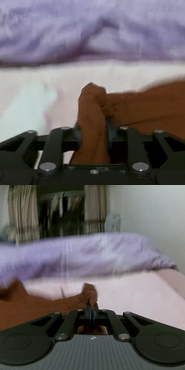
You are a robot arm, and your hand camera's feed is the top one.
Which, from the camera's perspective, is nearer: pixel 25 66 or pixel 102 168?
pixel 102 168

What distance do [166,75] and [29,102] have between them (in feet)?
0.833

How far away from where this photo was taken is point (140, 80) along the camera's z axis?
275mm

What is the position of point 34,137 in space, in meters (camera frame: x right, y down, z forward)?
(-0.036, 0.028, 0.090)

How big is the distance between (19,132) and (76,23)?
10.45 inches

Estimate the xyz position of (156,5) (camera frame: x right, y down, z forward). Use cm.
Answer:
(21.6, -28.6, 43.7)

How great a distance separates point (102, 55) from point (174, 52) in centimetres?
17.2

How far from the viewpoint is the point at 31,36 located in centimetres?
31.5

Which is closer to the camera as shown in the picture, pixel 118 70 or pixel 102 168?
pixel 102 168

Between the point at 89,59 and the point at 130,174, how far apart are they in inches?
11.23

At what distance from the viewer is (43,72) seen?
11.52 inches

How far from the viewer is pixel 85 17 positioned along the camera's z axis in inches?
13.77

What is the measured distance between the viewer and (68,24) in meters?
0.338

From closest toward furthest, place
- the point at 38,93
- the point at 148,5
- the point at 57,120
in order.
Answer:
the point at 57,120 → the point at 38,93 → the point at 148,5

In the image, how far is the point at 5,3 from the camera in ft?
1.550

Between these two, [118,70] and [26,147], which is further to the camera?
[118,70]

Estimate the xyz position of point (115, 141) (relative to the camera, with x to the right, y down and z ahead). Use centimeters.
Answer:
(1.5, 3.2, 9.7)

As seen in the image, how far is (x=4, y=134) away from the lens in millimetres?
194

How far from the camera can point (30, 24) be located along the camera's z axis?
34.0 cm

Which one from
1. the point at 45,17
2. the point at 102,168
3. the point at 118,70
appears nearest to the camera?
the point at 102,168

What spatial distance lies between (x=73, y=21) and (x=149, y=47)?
0.188 m

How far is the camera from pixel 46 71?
0.975 ft

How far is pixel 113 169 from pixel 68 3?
52.4 cm
